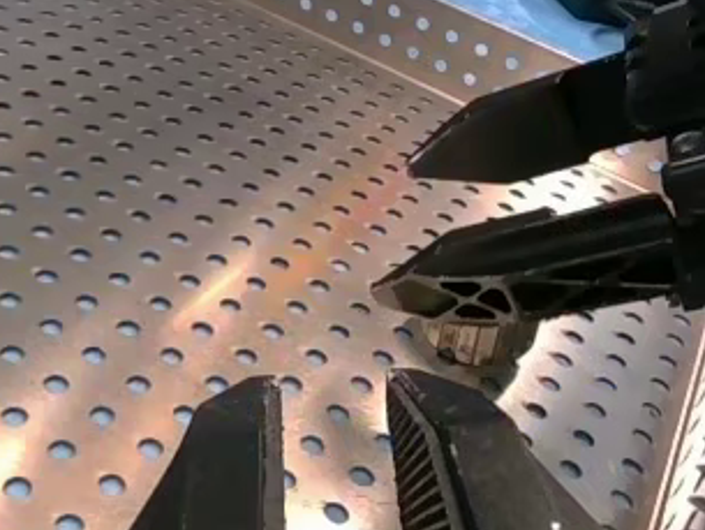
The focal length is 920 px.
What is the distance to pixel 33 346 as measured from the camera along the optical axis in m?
0.238

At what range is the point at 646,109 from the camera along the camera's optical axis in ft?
0.707

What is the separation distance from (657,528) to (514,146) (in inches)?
4.34

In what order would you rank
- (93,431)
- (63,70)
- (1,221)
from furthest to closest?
1. (63,70)
2. (1,221)
3. (93,431)

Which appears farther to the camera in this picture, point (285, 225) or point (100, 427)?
point (285, 225)

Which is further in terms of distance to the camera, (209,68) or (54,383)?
(209,68)

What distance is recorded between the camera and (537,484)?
0.255ft

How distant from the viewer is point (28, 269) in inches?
10.26

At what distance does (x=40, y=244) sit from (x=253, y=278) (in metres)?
0.068

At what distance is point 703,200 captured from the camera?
0.677ft

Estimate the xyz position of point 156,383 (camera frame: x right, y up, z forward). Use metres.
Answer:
(-0.053, -0.032, 0.240)

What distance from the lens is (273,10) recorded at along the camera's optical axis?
1.546 ft

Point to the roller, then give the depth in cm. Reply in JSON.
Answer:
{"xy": [470, 339], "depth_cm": 27.8}

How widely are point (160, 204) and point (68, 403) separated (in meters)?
0.101

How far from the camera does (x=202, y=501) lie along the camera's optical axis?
0.243 feet

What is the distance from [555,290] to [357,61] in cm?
23.6

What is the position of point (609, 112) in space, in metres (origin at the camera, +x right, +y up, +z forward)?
(0.067, 0.040, 0.250)

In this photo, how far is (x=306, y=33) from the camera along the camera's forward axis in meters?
0.463
